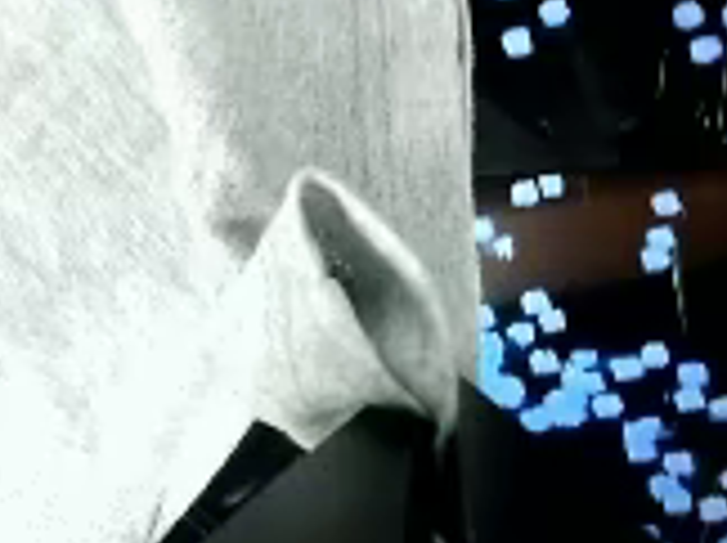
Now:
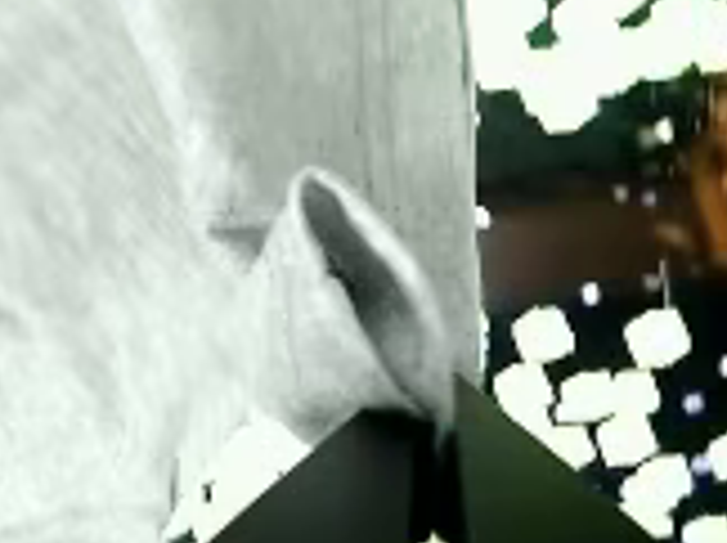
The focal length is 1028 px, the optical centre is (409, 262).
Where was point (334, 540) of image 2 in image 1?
on the gripper
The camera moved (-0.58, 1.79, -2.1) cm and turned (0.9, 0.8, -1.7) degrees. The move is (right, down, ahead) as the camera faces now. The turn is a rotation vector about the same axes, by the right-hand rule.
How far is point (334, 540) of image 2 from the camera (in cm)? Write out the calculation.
Match in image 1: it moves with the camera, so can't triangulate
Depth by eye ≈ 13.4 cm
